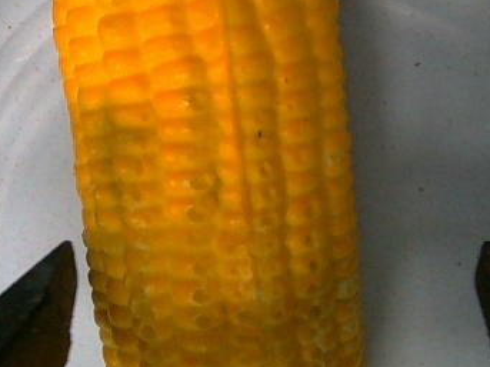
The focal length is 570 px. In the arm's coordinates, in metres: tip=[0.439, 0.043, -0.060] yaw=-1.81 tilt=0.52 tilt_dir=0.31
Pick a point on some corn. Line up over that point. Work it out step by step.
Corn: at (197, 7)
Where the gripper would land: (263, 255)
Error right in the picture ≈ -0.006 m
Error up in the picture ≈ 0.041 m
Picture right, in the arm's axes = (cos(yaw), sin(yaw)) = (cos(-1.81), sin(-1.81)) = (-0.237, -0.972)
Picture up, in the arm's axes = (-sin(yaw), cos(yaw)) = (0.972, -0.237)
Move = error right · picture right + error up · picture up = -0.006 · (-0.237, -0.972) + 0.041 · (0.972, -0.237) = (0.041, -0.004) m
Target = tip + move = (0.439, 0.043) + (0.041, -0.004) = (0.480, 0.039) m
Length of the move = √(0.041² + (-0.004)²) = 0.041 m
Lined up already (within 0.02 m)? 0.041 ≥ 0.02, so no
